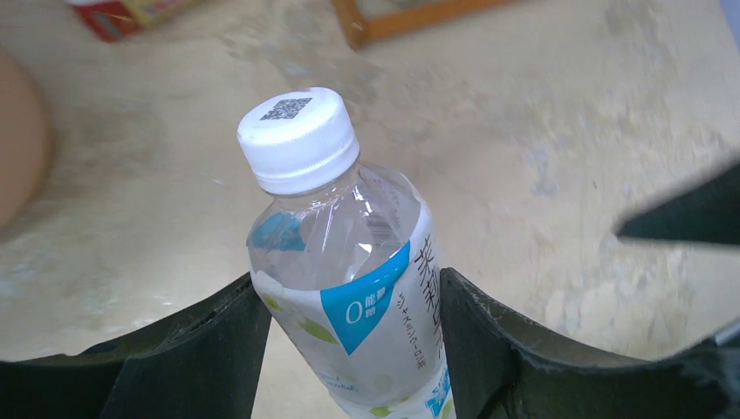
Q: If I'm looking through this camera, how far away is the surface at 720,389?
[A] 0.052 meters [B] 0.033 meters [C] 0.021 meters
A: B
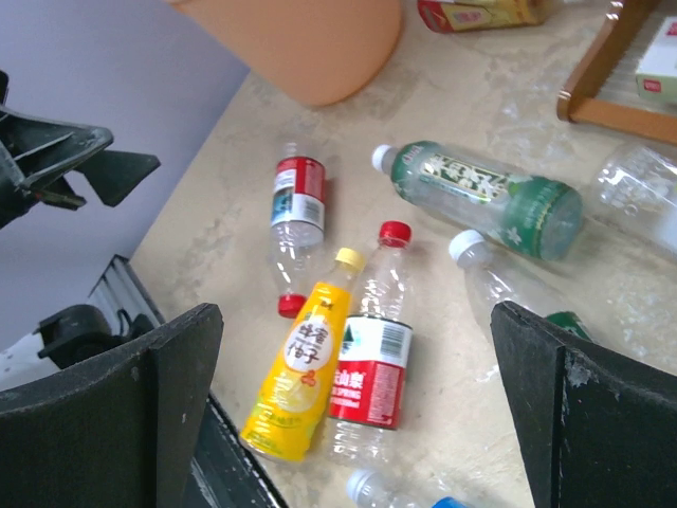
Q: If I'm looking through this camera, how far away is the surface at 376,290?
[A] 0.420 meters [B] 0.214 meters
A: A
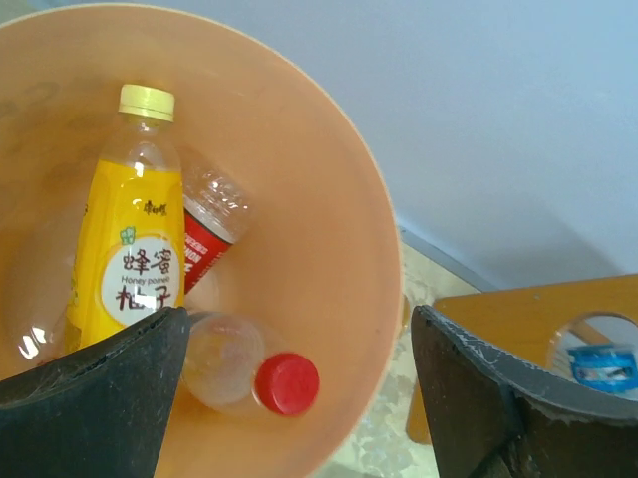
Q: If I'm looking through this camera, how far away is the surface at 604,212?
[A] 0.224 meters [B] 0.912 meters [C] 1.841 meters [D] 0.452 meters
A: D
